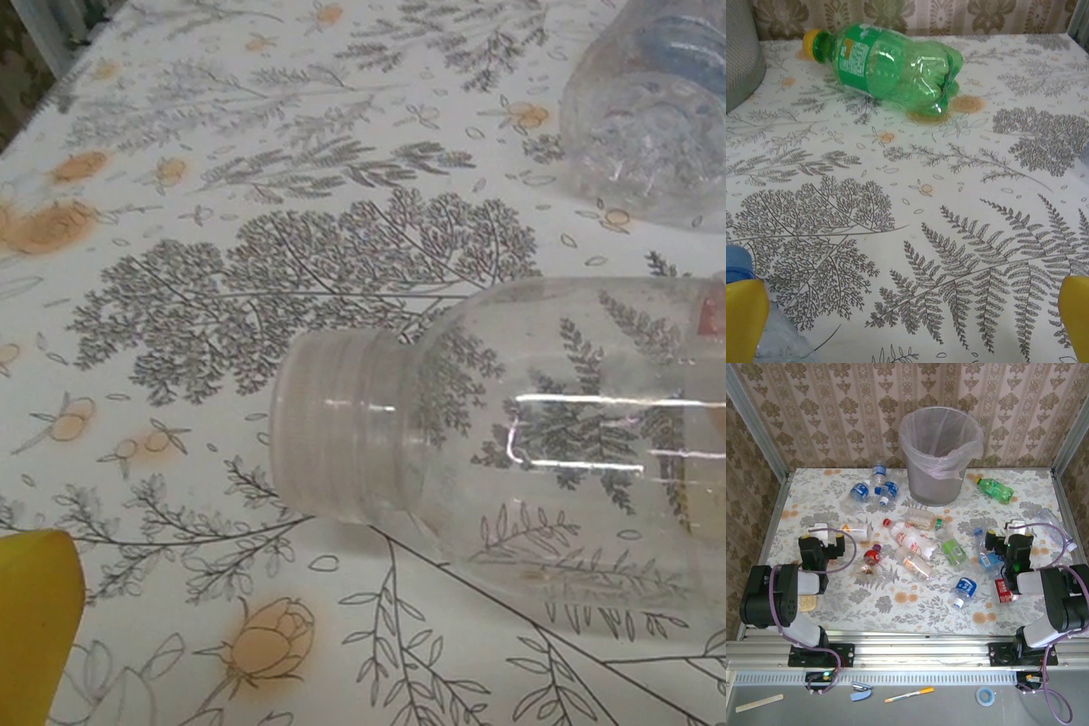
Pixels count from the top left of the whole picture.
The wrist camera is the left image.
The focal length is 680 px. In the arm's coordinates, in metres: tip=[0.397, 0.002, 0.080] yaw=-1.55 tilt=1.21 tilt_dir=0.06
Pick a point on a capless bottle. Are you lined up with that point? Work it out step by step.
Capless bottle: pixel (587, 431)
Spot straight below the gripper: (455, 685)
Error right in the image ≈ 0.029 m
Error up in the image ≈ 0.024 m
Image right, in the arm's axes = (cos(yaw), sin(yaw)) = (cos(-1.55), sin(-1.55)) = (0.021, -1.000)
Image up, in the arm's axes = (-sin(yaw), cos(yaw)) = (1.000, 0.021)
Move = error right · image right + error up · image up = 0.029 · (0.021, -1.000) + 0.024 · (1.000, 0.021) = (0.025, -0.028) m
New position = tip + move = (0.397, 0.002) + (0.025, -0.028) = (0.422, -0.026) m
Distance to move = √(0.025² + (-0.028)²) = 0.038 m
Lined up (within 0.02 m)? 0.038 ≥ 0.02, so no
